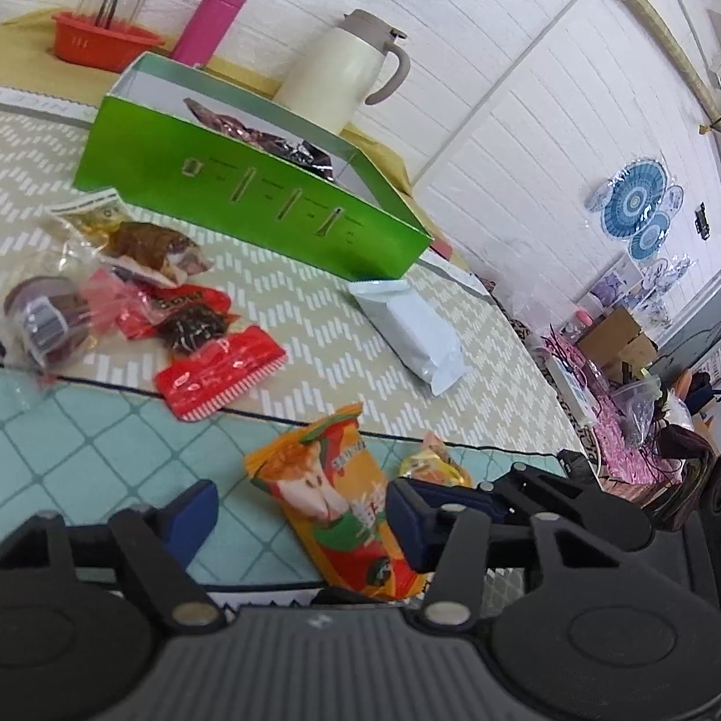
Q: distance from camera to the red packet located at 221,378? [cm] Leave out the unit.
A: 19.5
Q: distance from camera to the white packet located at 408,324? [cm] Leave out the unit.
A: 32.0
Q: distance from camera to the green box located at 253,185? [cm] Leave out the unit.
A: 27.0
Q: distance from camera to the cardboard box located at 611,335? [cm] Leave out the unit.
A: 136.4
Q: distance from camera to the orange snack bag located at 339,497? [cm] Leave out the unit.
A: 16.6
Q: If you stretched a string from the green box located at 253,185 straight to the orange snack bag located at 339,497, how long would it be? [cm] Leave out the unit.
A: 21.5
